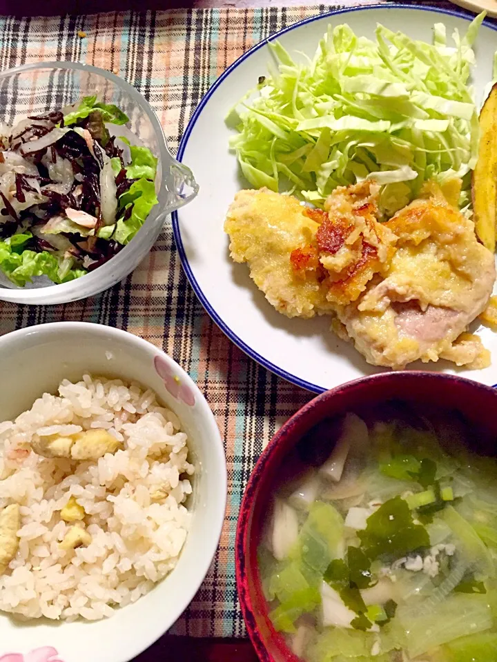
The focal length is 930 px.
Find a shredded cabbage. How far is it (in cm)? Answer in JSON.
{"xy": [363, 116], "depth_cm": 44.1}
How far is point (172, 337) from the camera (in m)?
0.436
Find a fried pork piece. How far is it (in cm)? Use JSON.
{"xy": [310, 247], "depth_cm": 41.8}
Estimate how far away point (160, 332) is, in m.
0.437
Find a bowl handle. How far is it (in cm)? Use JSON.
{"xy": [181, 185], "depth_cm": 42.7}
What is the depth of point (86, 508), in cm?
36.7
